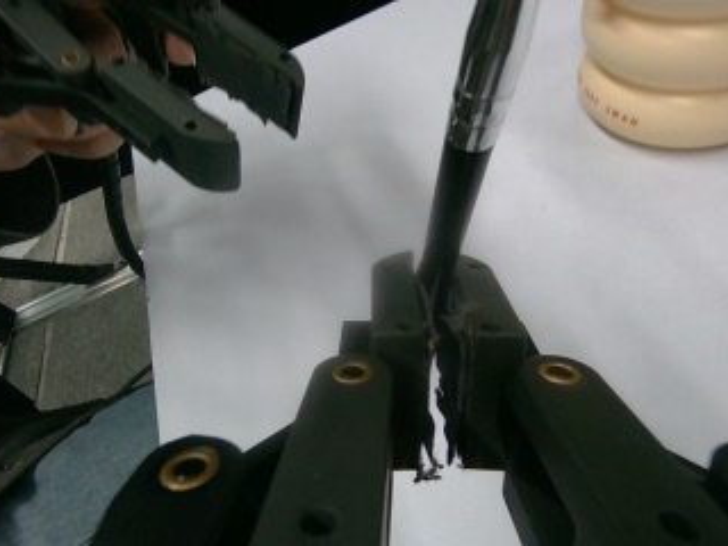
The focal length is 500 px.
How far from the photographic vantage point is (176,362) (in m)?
0.259

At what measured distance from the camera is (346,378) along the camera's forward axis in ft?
0.234

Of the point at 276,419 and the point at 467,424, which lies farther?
the point at 276,419

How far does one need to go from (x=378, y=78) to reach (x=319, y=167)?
0.093 meters

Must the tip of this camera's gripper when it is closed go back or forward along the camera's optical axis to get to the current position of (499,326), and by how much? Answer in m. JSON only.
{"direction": "back", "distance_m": 0.034}

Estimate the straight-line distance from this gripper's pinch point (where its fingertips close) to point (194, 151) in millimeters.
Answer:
73

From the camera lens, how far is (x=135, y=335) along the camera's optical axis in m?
1.211

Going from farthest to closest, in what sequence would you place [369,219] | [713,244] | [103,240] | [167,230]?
1. [103,240]
2. [167,230]
3. [369,219]
4. [713,244]

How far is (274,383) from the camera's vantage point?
23.2 centimetres

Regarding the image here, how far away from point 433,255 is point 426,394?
0.025m

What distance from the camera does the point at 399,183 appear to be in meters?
0.286

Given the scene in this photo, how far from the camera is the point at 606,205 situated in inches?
9.14

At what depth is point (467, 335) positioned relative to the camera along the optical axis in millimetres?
78

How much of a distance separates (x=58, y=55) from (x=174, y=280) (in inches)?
6.74

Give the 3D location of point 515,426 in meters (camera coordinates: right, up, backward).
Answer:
(0.022, -0.022, -0.071)

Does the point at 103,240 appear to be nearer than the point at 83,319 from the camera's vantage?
No

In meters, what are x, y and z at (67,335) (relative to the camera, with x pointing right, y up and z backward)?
(-0.764, -0.162, -1.288)

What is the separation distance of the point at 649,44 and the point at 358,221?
0.159 m

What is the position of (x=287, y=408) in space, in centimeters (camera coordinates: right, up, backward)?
(-3.4, -6.1, -22.2)

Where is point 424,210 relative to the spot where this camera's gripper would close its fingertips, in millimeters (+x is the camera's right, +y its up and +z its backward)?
(21, 40, -155)

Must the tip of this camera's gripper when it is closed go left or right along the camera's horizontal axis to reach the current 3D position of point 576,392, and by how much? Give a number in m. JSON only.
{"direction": "right", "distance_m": 0.017}

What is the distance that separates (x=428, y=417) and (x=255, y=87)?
12.5cm

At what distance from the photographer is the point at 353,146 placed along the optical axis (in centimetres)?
31.9

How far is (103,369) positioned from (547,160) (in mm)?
1195

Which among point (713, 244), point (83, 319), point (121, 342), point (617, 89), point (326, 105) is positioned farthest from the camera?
point (83, 319)

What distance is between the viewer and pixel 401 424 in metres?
0.078
